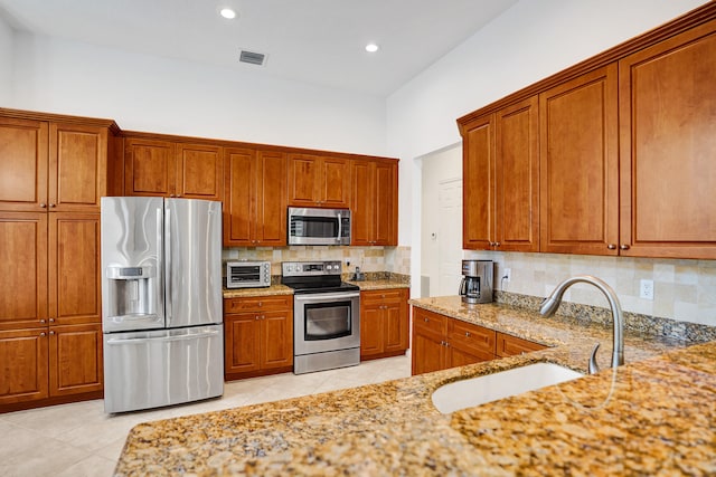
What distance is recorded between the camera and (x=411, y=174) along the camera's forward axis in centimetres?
434

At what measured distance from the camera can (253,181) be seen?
3.88 meters

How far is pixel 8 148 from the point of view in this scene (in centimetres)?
287

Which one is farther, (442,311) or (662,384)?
(442,311)

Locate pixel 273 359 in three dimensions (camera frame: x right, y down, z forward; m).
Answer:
(-0.85, 1.22, 3.71)

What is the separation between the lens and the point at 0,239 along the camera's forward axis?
113 inches

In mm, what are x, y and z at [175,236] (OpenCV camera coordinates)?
(-1527, -19, 3061)

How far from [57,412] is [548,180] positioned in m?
4.06

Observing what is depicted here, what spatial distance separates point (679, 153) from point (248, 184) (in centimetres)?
341

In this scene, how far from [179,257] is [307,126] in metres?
2.23

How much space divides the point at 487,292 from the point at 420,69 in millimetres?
2589

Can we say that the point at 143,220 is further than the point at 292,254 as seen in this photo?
No

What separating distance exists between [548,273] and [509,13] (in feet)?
6.83

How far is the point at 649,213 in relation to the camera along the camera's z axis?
5.72ft

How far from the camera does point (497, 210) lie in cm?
265

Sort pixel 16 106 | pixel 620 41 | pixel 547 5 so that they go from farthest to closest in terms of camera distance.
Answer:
pixel 16 106 > pixel 547 5 > pixel 620 41

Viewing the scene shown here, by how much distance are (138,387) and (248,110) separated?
298cm

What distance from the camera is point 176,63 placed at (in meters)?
3.87

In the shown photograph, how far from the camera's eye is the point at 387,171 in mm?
4547

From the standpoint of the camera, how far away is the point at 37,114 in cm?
291

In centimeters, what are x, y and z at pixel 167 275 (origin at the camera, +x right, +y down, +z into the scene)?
(-158, 31, 304)

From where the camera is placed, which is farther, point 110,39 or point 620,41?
point 110,39

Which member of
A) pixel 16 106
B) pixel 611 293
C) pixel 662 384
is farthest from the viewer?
pixel 16 106
